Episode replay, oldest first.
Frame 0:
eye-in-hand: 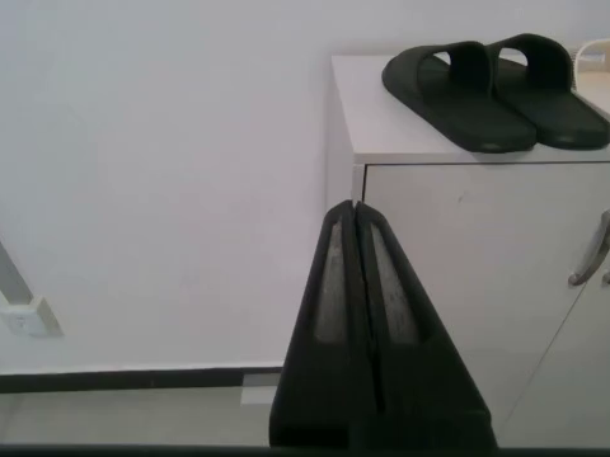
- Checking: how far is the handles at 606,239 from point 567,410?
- approx. 35.9 cm
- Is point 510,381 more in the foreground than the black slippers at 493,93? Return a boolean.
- false
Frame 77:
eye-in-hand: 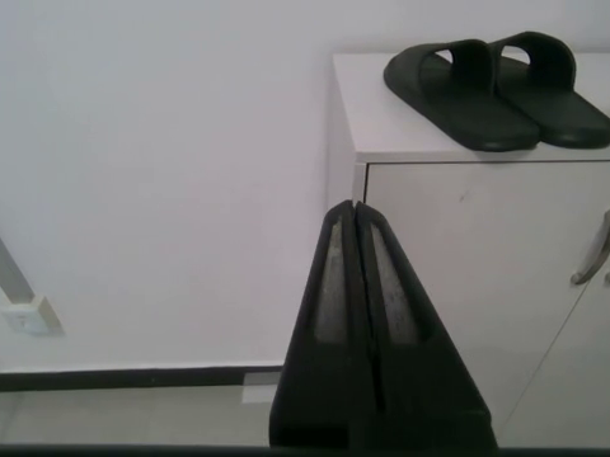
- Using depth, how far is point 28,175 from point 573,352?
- approx. 78.7 cm
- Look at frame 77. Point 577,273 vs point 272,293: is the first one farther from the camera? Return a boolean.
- false
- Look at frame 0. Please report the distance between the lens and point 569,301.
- approx. 42.7 cm
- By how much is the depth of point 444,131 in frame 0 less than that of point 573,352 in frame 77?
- 16.3 cm
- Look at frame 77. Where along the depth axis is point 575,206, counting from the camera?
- approx. 34.8 cm
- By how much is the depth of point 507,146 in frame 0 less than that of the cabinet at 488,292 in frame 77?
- 10.7 cm
